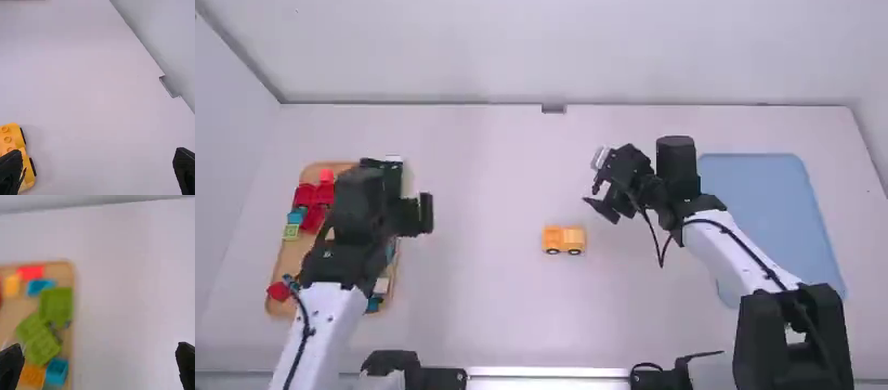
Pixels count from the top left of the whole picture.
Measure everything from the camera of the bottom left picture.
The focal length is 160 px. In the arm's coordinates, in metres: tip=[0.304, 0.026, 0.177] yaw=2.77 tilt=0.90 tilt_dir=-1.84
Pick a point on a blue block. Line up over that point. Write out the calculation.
Blue block: at (57, 372)
Spot straight below the gripper: (115, 362)
Gap right in the picture ≈ -0.100 m
Gap up in the picture ≈ -0.016 m
Picture right, in the arm's axes = (cos(yaw), sin(yaw)) = (cos(2.77), sin(2.77)) = (-0.932, 0.363)
Picture up, in the arm's axes = (-sin(yaw), cos(yaw)) = (-0.363, -0.932)
Move = gap right · picture right + gap up · picture up = -0.100 · (-0.932, 0.363) + (-0.016) · (-0.363, -0.932) = (0.099, -0.021) m
Goal = tip + move = (0.304, 0.026) + (0.099, -0.021) = (0.403, 0.005) m
Length of the move = √(0.099² + (-0.021)²) = 0.101 m
Lined up before the move (within 0.02 m)? 0.101 ≥ 0.02, so no
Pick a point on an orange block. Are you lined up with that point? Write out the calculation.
Orange block: at (31, 375)
Spot straight below the gripper: (115, 362)
Gap right in the picture ≈ -0.145 m
Gap up in the picture ≈ -0.021 m
Picture right, in the arm's axes = (cos(yaw), sin(yaw)) = (cos(2.77), sin(2.77)) = (-0.932, 0.363)
Picture up, in the arm's axes = (-sin(yaw), cos(yaw)) = (-0.363, -0.932)
Move = gap right · picture right + gap up · picture up = -0.145 · (-0.932, 0.363) + (-0.021) · (-0.363, -0.932) = (0.143, -0.033) m
Goal = tip + move = (0.304, 0.026) + (0.143, -0.033) = (0.447, -0.007) m
Length of the move = √(0.143² + (-0.033)²) = 0.147 m
Lined up (within 0.02 m)? 0.147 ≥ 0.02, so no
